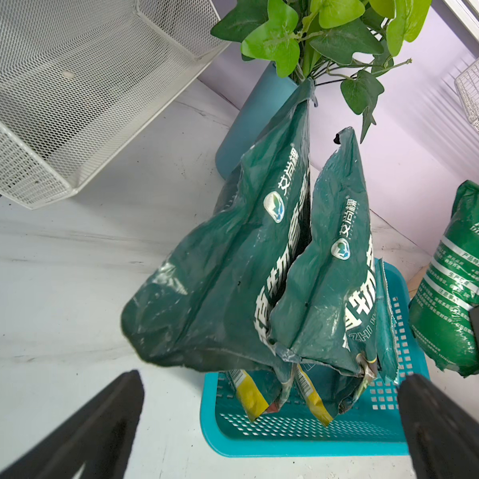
Q: Are my fingertips within 0.1m of the teal basket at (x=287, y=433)?
A: no
